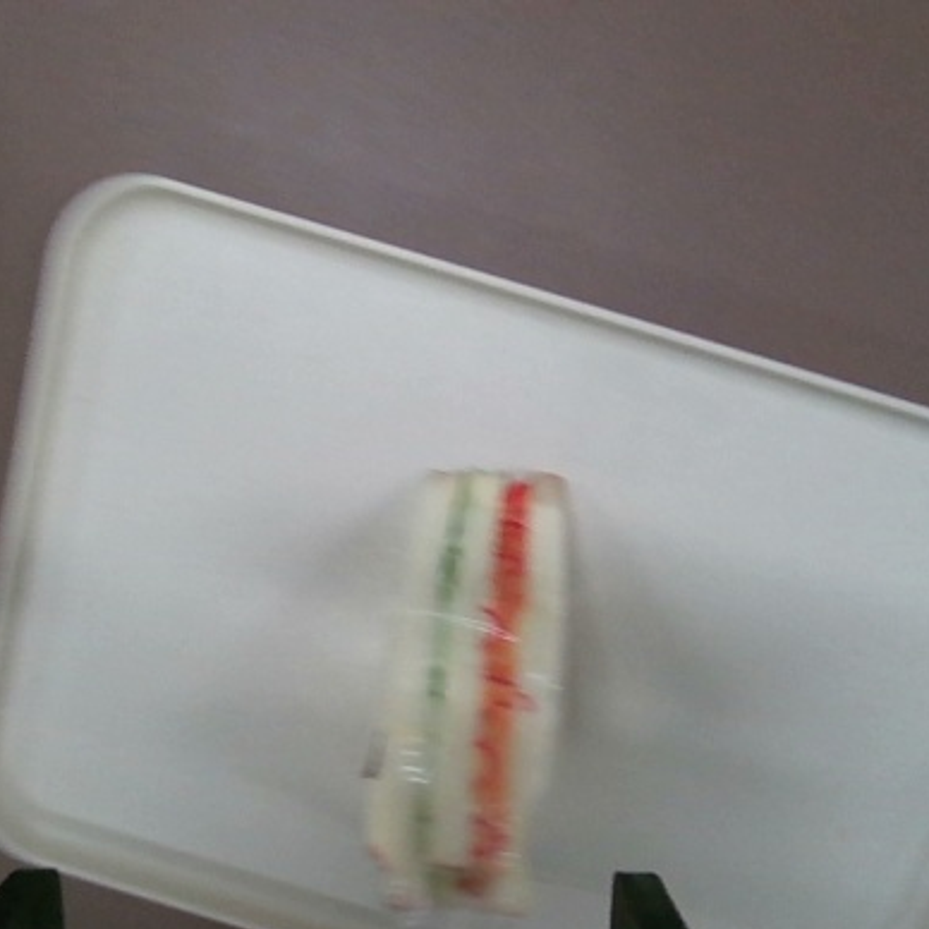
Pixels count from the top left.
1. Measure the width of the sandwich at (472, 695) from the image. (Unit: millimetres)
Roughly 58 millimetres.
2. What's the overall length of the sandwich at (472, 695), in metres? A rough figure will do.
Roughly 0.15 metres.
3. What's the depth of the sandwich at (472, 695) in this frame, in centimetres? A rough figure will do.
Roughly 29 centimetres.
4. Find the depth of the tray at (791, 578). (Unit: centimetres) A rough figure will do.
Roughly 33 centimetres.
